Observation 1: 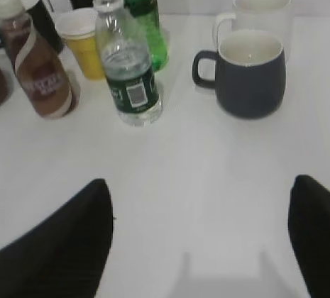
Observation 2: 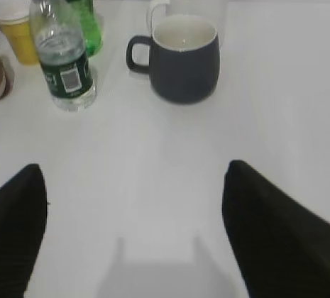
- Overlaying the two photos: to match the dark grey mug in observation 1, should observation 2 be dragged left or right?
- Right.
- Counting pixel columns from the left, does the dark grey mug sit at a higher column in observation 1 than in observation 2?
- Yes.
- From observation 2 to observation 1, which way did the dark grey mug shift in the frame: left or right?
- Right.
